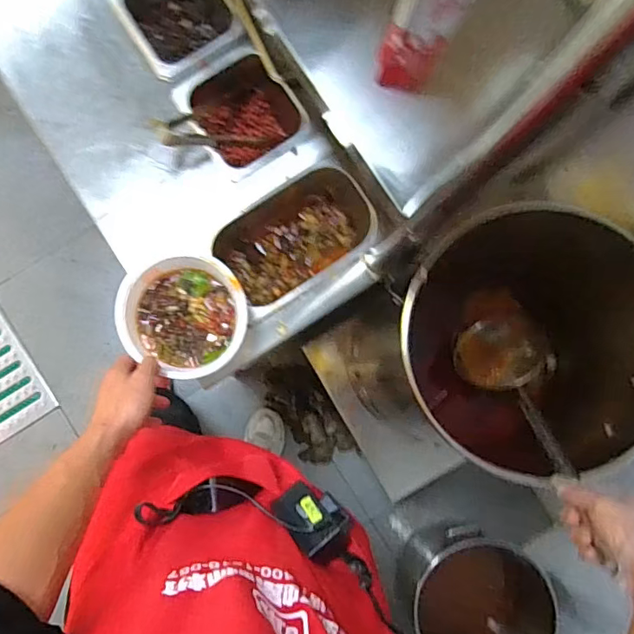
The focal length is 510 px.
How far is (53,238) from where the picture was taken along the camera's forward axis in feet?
4.647

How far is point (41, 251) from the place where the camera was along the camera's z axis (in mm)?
1418

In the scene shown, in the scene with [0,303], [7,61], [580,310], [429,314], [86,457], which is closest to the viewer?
[86,457]

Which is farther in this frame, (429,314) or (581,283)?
(429,314)

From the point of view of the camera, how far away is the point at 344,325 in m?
1.150

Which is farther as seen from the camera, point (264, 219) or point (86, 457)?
point (264, 219)

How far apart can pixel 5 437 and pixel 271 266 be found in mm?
1075

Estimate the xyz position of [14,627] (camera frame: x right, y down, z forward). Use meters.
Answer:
(-0.205, 0.210, 0.307)

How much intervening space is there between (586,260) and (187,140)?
0.637 meters

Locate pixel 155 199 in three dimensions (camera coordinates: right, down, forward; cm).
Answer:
(-24.0, -17.3, 73.0)

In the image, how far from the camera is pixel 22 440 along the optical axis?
4.457ft

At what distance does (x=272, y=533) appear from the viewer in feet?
1.594

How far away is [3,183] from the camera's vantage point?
1.406 meters

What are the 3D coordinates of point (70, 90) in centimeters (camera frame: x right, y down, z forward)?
(-36.6, -33.4, 72.6)

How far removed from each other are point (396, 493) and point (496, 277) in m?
0.498

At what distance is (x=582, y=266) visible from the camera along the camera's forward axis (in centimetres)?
86.5

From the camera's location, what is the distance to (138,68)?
0.744 metres

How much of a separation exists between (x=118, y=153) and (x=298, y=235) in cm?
30.2

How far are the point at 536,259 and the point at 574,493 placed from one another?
461 mm

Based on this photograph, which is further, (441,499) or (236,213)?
(441,499)

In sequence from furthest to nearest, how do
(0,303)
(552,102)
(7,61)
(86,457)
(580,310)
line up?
1. (0,303)
2. (580,310)
3. (7,61)
4. (86,457)
5. (552,102)

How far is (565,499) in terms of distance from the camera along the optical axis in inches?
22.51

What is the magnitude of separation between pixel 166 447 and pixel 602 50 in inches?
25.87
